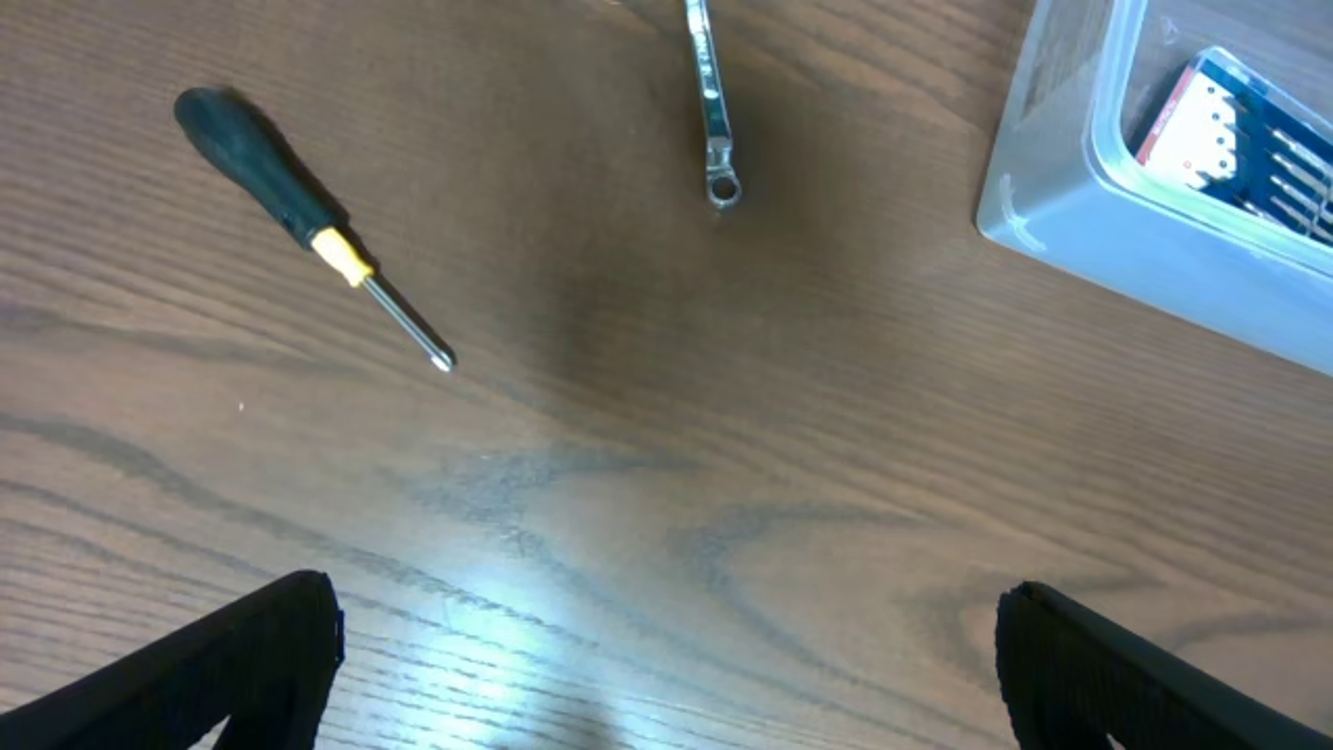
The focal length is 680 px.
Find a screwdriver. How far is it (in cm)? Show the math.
Position in the image: (234, 136)
Edge pixels: (188, 91), (453, 356)
Size in the image = √((453 − 188)² + (356 − 91)²) = 375 px
True size ≈ 14.7 cm
Distance from the camera = focal length × true size / size in the image = 680 × 14.7 / 375 = 26.7 cm
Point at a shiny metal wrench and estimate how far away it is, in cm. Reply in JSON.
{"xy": [723, 184], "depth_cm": 30.0}
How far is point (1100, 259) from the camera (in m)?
0.285
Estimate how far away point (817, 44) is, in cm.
31.3
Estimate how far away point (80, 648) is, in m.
0.256
